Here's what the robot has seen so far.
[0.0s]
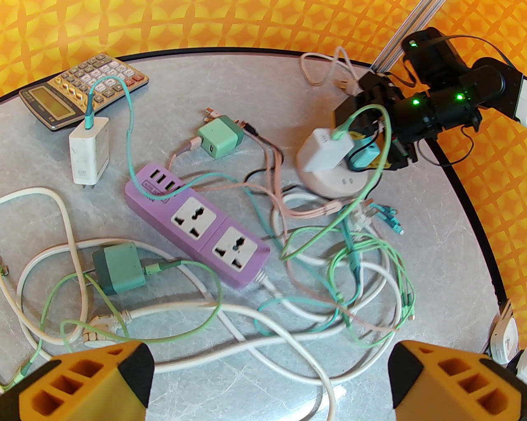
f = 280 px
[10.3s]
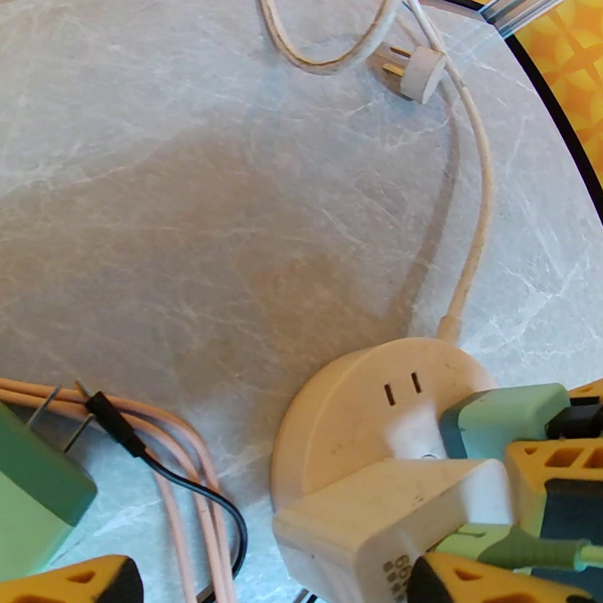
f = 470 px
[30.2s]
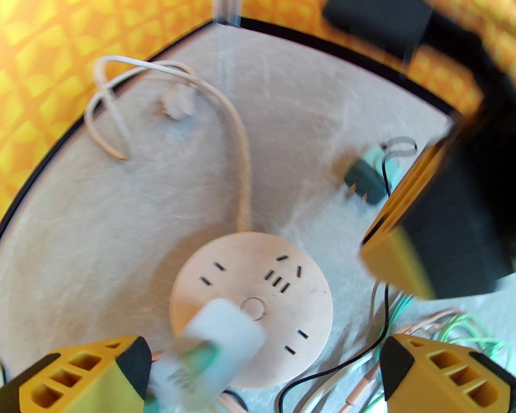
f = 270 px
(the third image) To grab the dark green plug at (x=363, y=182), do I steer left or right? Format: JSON {"result": "right"}
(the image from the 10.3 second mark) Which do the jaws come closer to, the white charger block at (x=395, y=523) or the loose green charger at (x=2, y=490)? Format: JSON {"result": "white charger block"}
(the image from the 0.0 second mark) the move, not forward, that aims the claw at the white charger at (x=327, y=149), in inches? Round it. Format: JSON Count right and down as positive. {"right_in": 4, "down_in": -1}
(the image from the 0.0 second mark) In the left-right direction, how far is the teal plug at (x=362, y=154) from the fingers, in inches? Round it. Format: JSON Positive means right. {"right_in": 6}
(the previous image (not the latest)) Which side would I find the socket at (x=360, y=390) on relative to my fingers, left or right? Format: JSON {"result": "right"}
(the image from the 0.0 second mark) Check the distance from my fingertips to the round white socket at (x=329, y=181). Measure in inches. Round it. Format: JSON {"result_in": 11}
